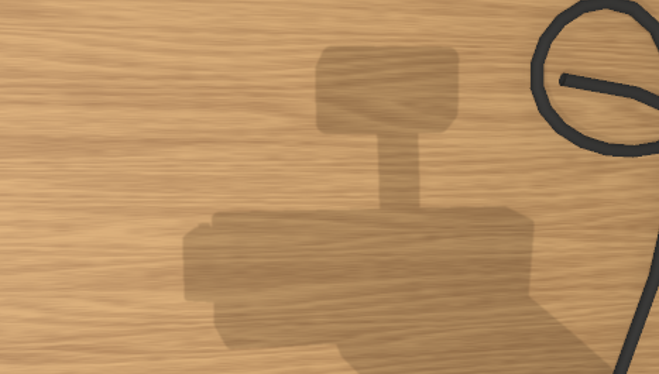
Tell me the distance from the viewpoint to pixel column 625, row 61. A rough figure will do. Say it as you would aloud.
three hundred seventy millimetres

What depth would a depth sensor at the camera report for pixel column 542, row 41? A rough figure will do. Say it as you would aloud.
three hundred fifty-two millimetres

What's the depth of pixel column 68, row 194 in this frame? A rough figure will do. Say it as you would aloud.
three hundred fifteen millimetres

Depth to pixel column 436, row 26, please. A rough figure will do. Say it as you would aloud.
three hundred forty-four millimetres

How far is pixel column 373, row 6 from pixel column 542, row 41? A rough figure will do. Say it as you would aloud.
eighty-seven millimetres

